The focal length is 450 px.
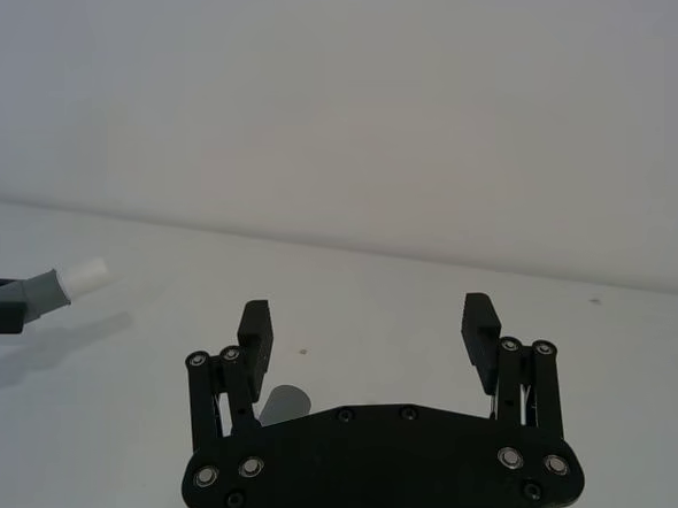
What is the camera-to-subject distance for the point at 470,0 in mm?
326

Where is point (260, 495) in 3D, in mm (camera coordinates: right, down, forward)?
(-17, 53, 98)

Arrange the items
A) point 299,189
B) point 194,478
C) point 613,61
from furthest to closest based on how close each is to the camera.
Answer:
point 299,189
point 613,61
point 194,478

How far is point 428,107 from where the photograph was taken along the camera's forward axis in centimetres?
37.7

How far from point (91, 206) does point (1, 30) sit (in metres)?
0.194

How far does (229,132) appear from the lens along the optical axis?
450 mm

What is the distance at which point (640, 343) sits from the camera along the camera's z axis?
333mm

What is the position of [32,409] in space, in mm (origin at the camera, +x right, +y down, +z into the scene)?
(-201, 102, 299)

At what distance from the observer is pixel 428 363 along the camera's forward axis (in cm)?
32.5

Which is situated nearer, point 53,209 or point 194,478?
point 194,478

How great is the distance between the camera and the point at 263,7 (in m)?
0.376

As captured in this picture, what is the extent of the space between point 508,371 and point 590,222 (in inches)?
11.78

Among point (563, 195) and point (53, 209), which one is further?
point (53, 209)

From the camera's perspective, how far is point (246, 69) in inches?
16.21

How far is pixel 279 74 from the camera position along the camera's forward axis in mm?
403

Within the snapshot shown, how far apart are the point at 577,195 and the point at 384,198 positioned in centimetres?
16.8

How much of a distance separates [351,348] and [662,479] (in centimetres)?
20.1

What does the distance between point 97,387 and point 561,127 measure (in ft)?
1.299

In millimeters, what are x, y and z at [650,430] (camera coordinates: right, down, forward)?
(192, 109, 270)

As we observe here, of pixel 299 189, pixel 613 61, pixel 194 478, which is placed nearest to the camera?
pixel 194 478

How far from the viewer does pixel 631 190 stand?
1.175 feet

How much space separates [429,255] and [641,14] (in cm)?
24.7
